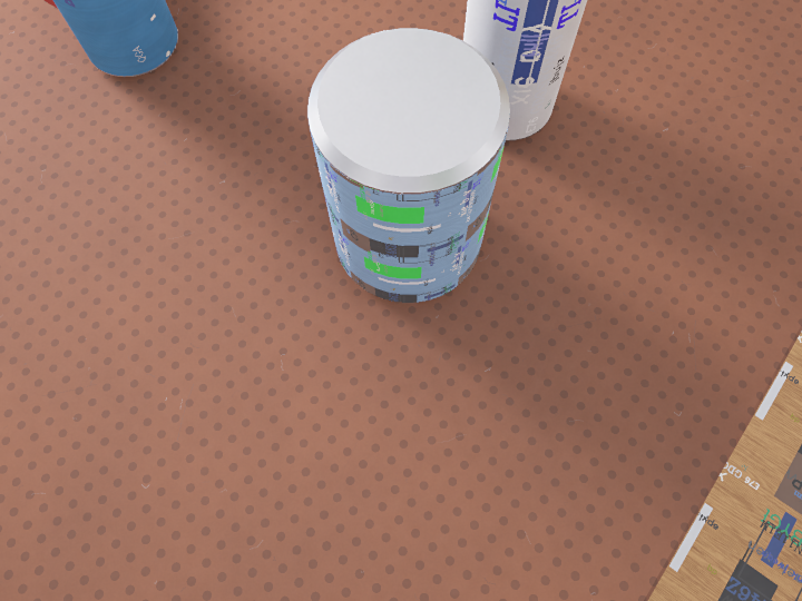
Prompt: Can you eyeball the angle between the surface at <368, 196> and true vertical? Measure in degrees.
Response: 0 degrees

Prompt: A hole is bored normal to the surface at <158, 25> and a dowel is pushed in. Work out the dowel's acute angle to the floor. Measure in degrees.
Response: 0 degrees

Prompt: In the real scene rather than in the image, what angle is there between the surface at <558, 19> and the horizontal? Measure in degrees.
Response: 90 degrees

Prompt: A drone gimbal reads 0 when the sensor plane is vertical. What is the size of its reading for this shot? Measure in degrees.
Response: 68 degrees

